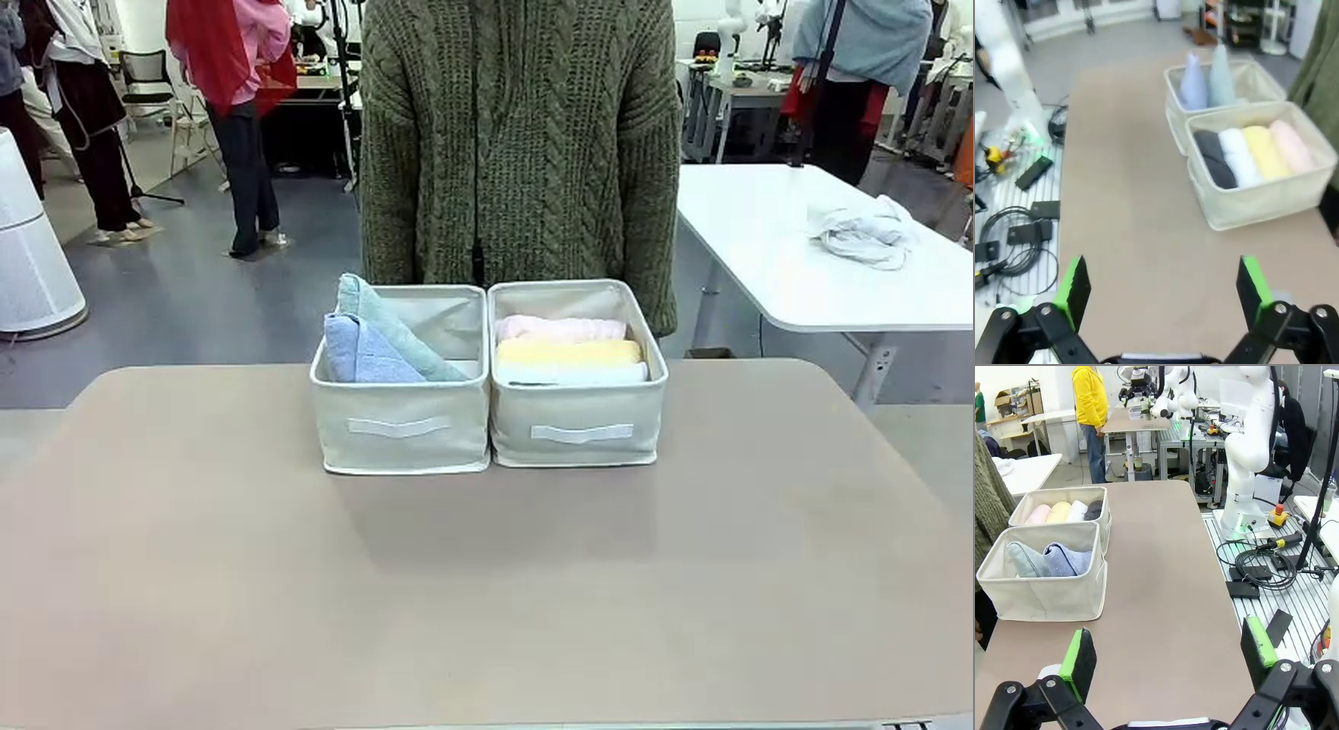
- Work out how far the spot at (1267, 547) is from the camera's viewpoint. (in millimetres)
- The depth at the spot at (1267, 547) is 1026 millimetres.
- The spot at (1206, 503) is it farther from camera than the dark grey roll at (1093, 507)? Write 1 for yes and 0 for no.
- 1
- Can you estimate how far the dark grey roll at (1093, 507) is from the spot at (1171, 684)? (in millimetres)
- The segment joining the spot at (1171, 684) and the dark grey roll at (1093, 507) has a length of 605 millimetres.
- distance camera the spot at (1082, 568)
(in millimetres)
- The spot at (1082, 568) has a depth from the camera of 619 millimetres.
- What distance separates the spot at (1171, 684) from the camera? (in millimetres)
- The estimated depth of the spot at (1171, 684) from the camera is 495 millimetres.
- Camera distance of the spot at (1082, 476)? (in millimetres)
- From the lens, the spot at (1082, 476) is about 3738 millimetres away.
